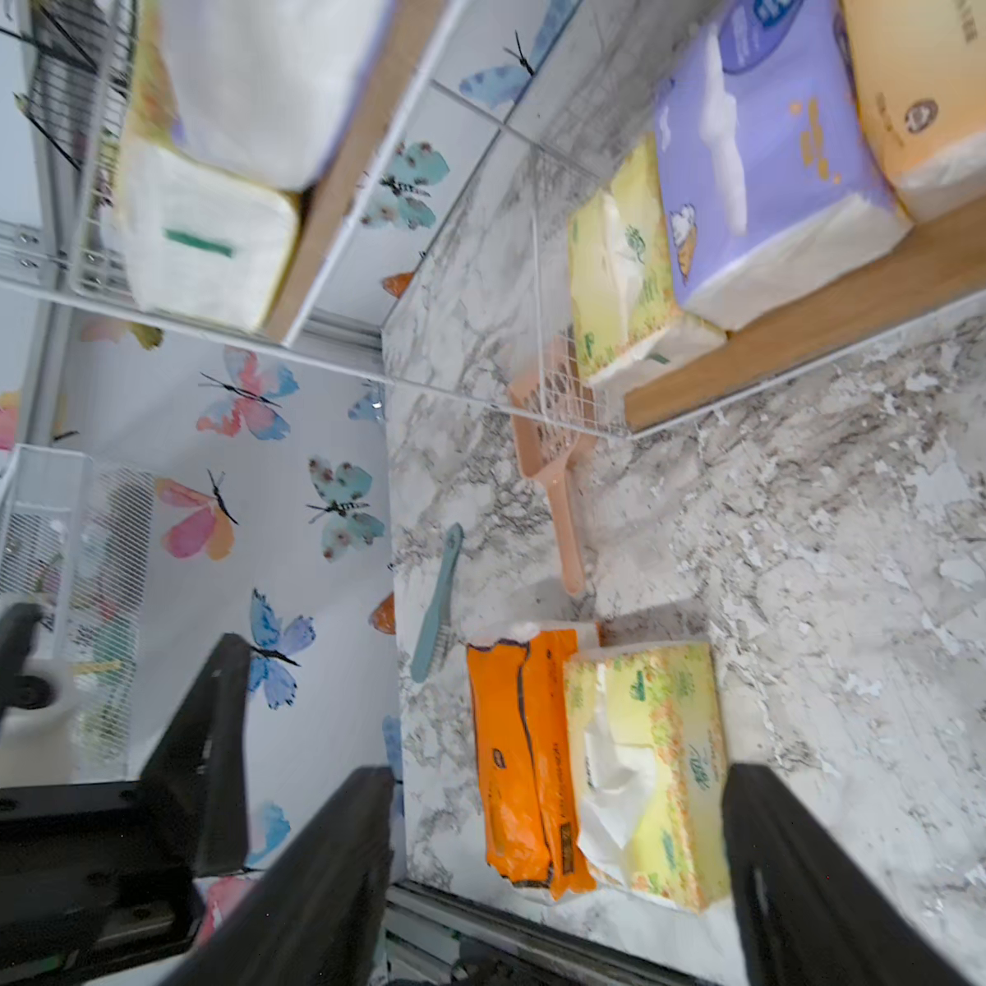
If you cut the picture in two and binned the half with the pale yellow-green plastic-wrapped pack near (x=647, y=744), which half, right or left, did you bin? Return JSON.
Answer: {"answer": "right"}
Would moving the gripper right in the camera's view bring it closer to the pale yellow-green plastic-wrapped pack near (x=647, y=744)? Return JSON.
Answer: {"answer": "yes"}
